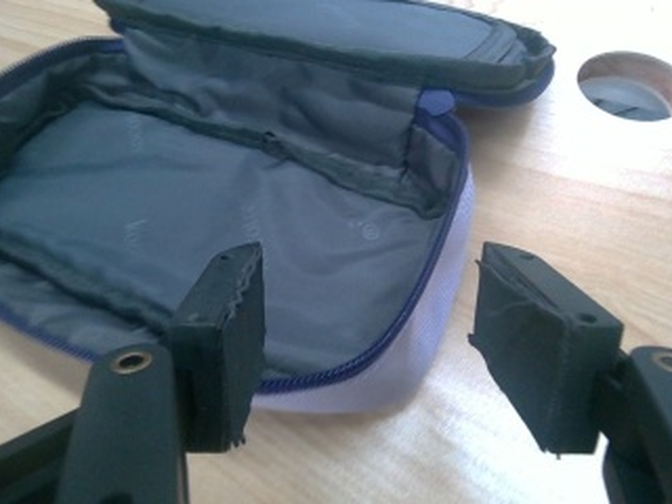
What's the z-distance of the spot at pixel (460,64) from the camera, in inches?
6.8 in
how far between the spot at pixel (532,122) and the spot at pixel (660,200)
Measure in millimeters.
62 mm
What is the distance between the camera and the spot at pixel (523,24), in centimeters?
24.9 cm
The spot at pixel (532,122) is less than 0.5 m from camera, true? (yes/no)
yes
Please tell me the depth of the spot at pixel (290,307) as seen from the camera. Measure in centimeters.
16.8 cm
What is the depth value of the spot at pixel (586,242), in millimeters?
177 mm
